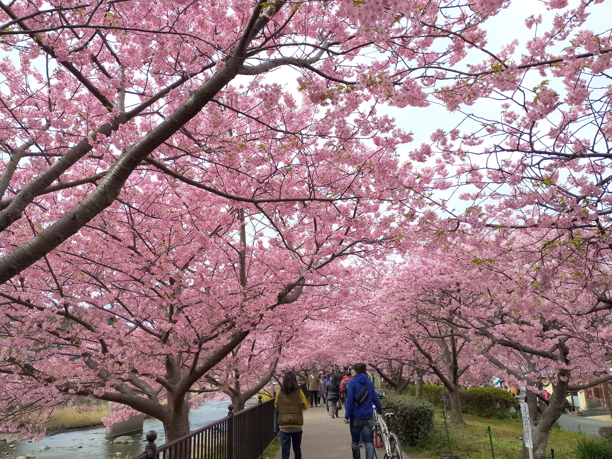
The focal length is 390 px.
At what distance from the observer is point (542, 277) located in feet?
18.5

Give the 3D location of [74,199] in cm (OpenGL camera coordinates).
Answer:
(-443, 57, -747)

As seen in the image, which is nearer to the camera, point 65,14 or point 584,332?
point 65,14

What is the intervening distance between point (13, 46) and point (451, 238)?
19.8 ft

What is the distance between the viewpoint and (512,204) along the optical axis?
620cm

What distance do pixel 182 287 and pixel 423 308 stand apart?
7997 mm

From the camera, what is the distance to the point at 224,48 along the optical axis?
4.77m

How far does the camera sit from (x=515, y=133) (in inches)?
174

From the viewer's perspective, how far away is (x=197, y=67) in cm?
552

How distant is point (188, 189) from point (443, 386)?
20984mm

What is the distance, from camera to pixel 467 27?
11.8 ft

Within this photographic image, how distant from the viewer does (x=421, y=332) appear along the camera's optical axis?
15461 mm

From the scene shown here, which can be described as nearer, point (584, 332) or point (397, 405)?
point (584, 332)

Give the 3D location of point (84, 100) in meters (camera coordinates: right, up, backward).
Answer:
(-3.76, 2.18, -6.63)

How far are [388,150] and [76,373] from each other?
675 cm

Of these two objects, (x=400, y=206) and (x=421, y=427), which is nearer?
(x=400, y=206)

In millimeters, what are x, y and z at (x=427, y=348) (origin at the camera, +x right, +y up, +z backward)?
(6176, -6054, -19859)

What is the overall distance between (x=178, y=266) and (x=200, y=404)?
14594mm

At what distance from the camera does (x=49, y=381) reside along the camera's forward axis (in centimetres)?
669

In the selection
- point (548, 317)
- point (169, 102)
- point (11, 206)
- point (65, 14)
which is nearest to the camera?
point (11, 206)

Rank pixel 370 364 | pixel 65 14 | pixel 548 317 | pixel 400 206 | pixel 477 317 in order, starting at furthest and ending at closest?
pixel 370 364 > pixel 477 317 > pixel 548 317 > pixel 400 206 > pixel 65 14

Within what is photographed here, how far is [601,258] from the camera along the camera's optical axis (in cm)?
642

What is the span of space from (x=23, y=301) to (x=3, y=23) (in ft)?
13.4
